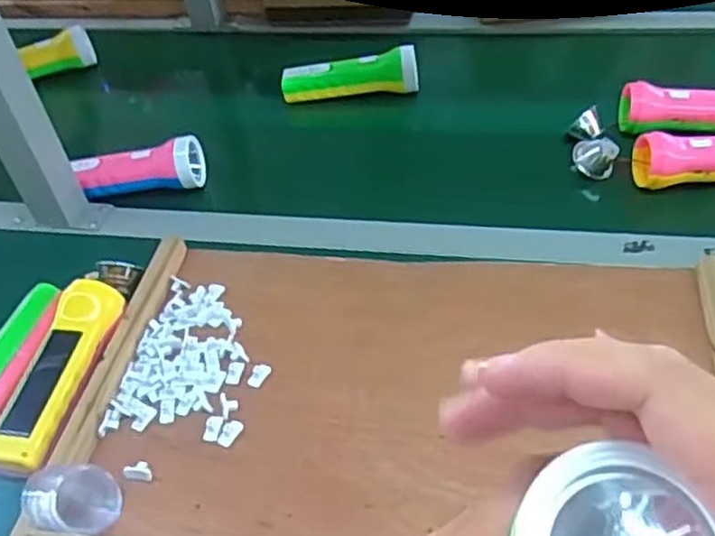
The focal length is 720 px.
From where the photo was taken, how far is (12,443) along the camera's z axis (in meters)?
0.514

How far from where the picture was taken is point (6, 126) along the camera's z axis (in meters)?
0.656

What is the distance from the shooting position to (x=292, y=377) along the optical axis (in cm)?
54.9

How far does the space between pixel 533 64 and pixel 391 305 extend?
60.9cm

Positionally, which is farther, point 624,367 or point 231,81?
point 231,81

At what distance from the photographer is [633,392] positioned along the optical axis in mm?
165

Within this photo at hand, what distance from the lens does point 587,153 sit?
70.2 cm

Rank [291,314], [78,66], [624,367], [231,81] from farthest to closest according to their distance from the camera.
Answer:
[231,81], [78,66], [291,314], [624,367]

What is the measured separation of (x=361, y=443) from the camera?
0.507m

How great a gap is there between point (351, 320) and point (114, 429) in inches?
7.71

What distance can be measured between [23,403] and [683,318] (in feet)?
1.634

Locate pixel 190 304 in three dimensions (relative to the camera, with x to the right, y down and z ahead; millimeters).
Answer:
(-141, 31, 614)

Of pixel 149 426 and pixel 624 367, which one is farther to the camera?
pixel 149 426

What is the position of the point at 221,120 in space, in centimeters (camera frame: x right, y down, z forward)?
(-21.1, -23.0, 112.7)

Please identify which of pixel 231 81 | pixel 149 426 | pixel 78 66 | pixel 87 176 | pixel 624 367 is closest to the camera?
pixel 624 367

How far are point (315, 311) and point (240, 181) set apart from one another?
2.112ft

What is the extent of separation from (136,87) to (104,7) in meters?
0.125

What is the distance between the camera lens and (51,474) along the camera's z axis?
0.479 metres

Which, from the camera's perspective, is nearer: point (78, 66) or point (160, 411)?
point (160, 411)

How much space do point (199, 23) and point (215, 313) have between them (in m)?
0.581

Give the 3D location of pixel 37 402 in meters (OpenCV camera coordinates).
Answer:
(-0.239, 0.101, 0.544)

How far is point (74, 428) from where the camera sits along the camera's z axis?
52.3 centimetres

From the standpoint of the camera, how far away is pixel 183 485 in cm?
49.9
